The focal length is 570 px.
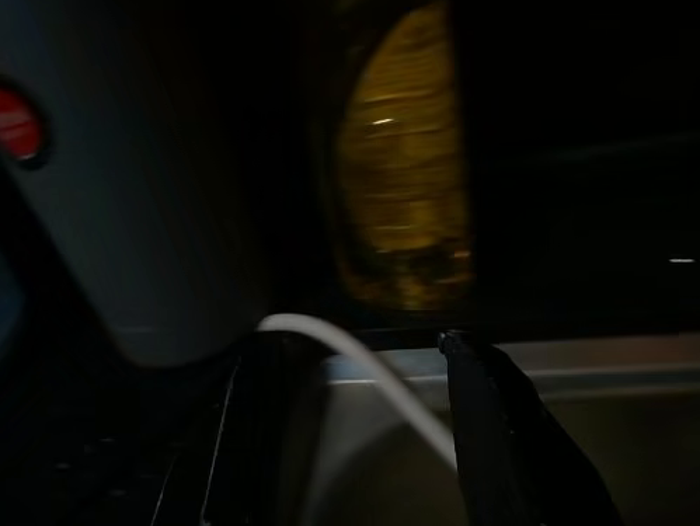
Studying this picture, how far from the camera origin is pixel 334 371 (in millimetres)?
324

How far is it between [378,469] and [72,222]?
20.5 centimetres

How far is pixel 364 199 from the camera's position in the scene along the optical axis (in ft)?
1.071

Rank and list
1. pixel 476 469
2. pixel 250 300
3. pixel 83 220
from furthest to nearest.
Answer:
pixel 250 300 → pixel 83 220 → pixel 476 469

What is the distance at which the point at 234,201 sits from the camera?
311 mm

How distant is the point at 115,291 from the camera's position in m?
0.300

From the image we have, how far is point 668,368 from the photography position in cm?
28.9

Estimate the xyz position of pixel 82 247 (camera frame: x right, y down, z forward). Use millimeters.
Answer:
(-142, -8, 287)

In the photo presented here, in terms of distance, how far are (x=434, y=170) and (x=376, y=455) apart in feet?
0.510

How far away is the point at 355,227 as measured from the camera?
33.8 cm

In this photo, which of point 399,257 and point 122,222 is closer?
point 122,222

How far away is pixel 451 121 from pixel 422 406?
15.0cm

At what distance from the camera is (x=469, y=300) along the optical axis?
1.080 feet

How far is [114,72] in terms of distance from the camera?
0.803 ft

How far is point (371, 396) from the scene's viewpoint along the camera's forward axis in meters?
0.312

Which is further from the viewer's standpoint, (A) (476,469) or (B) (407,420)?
(B) (407,420)

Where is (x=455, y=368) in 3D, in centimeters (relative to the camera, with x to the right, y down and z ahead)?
(1.9, 1.9, 10.2)

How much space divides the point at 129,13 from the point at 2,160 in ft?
0.336

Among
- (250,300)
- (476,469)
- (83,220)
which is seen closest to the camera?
(476,469)

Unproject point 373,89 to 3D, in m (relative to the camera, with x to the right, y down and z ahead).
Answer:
(0.012, -0.091, 0.293)

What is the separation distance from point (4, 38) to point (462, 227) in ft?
0.791

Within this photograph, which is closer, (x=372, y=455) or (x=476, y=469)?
(x=476, y=469)
